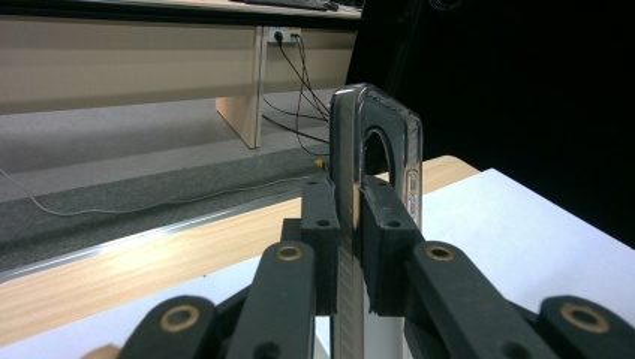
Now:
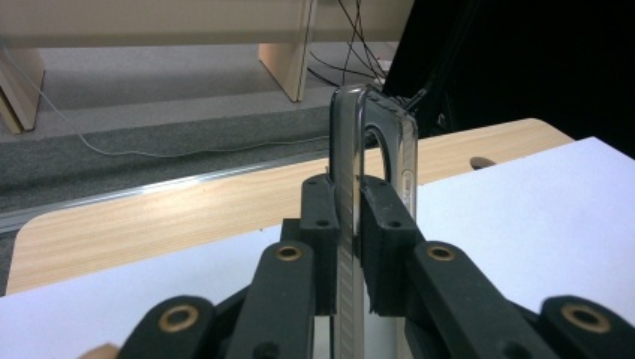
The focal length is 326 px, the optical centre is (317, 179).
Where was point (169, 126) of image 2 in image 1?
[128, 181]
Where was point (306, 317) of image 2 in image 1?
on the gripper
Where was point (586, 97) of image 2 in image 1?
[500, 131]
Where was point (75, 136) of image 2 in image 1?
[27, 200]
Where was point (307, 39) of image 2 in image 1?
[259, 91]
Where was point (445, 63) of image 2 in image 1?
hidden
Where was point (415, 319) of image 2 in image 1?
on the gripper
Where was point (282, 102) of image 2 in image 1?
[240, 150]
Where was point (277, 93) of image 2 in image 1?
[235, 141]
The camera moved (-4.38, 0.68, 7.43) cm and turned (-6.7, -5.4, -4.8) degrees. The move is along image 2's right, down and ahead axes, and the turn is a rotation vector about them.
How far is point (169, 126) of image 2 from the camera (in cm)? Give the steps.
In image 1: (128, 181)
Lens distortion: small
Without the rotation = (128, 181) rotated by (6.7, 5.4, 4.8) degrees = (168, 130)
Disparity in y = 130 - 126 = 4 px, too small to triangulate
Depth ≈ 150.0 cm
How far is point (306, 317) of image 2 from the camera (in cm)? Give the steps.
In image 1: it moves with the camera, so can't triangulate
Depth ≈ 5.3 cm
